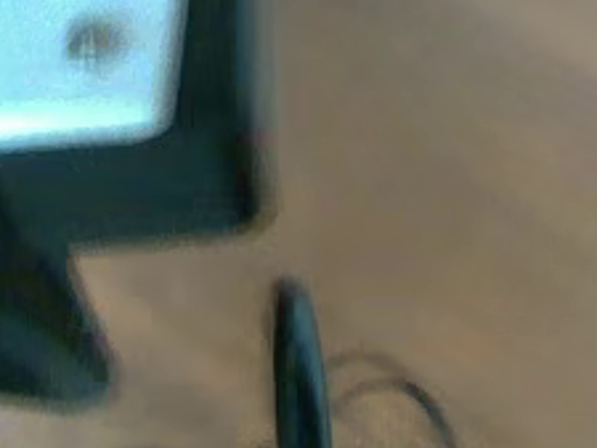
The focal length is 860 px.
In camera coordinates, the spot at (561, 343) has a depth of 0.475 m.
In camera coordinates, the spot at (338, 160) has a depth of 0.526 m.
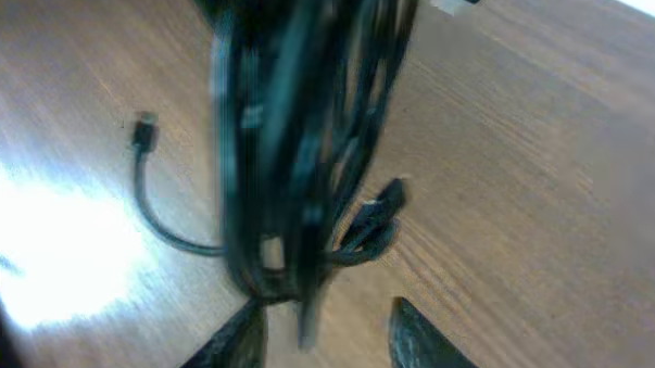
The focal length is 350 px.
In camera coordinates, the spot at (613, 62) has a depth of 0.382 m.
In camera coordinates, the spot at (611, 20) has a depth of 0.408 m.
